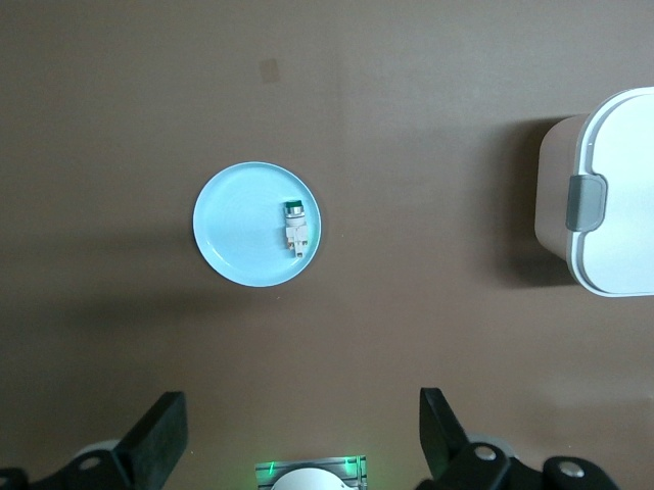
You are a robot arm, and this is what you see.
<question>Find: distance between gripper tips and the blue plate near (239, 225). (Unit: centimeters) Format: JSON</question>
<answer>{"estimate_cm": 45.0}</answer>
